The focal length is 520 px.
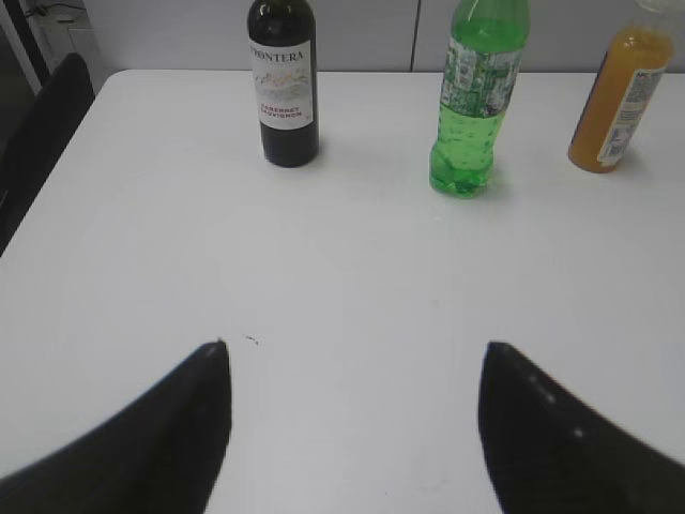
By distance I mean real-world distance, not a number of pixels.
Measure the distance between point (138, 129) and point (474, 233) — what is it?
1.252 feet

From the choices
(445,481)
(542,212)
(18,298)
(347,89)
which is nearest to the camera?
(445,481)

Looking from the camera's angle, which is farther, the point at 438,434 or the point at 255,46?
the point at 255,46

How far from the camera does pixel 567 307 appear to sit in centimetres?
42.6

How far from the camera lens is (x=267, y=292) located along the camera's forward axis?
1.419 ft

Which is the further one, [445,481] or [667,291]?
[667,291]

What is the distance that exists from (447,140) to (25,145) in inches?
17.03

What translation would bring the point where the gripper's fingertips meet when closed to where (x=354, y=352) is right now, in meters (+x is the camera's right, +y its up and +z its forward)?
(0.005, -0.051, 0.275)

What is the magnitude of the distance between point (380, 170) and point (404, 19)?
220 millimetres

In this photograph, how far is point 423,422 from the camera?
0.358 m

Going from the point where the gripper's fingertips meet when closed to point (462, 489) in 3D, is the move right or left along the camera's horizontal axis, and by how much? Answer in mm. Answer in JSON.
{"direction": "right", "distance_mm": 71}

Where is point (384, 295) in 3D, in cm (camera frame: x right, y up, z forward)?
(3.2, -4.4, 43.3)

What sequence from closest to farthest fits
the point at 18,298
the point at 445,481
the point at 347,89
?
the point at 445,481 → the point at 18,298 → the point at 347,89

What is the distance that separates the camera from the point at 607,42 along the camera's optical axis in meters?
0.661

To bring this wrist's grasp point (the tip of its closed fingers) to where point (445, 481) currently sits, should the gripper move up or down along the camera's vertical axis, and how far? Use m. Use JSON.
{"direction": "down", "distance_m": 0.117}

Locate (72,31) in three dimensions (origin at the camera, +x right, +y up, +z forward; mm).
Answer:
(-802, 619, 1557)

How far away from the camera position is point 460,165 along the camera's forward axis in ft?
1.618

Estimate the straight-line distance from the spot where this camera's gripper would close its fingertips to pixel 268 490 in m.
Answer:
0.245

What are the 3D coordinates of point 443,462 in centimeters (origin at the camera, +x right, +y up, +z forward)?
(6.3, -14.1, 34.0)

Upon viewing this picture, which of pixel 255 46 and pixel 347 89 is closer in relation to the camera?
pixel 255 46

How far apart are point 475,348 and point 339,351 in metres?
0.103

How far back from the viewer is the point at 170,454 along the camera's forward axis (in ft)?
0.279

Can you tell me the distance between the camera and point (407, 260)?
1.508 feet

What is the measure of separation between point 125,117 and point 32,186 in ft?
0.413

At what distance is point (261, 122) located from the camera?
51.7cm

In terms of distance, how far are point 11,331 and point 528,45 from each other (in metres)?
0.633

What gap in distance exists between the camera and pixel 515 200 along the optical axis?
20.34 inches
